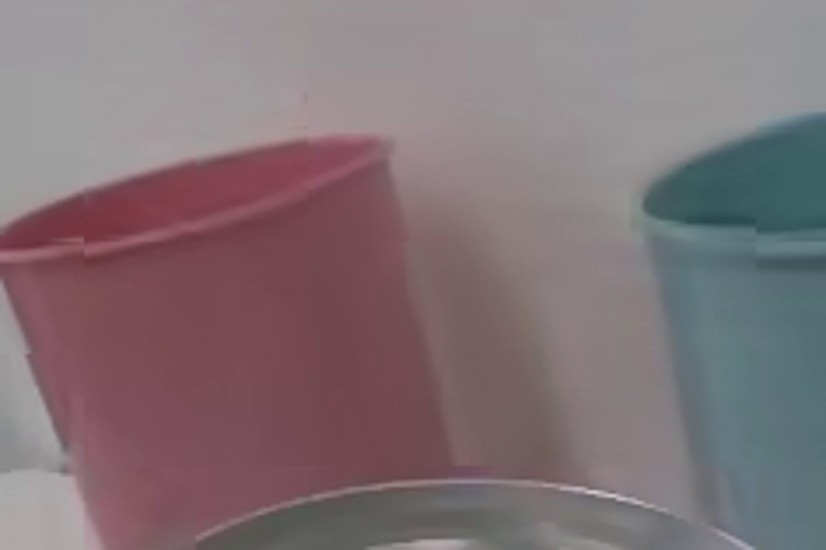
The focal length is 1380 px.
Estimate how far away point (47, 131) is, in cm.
76.8
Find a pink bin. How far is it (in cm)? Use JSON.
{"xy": [180, 352], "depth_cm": 48.2}
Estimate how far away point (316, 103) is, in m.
0.62
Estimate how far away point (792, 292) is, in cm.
30.3
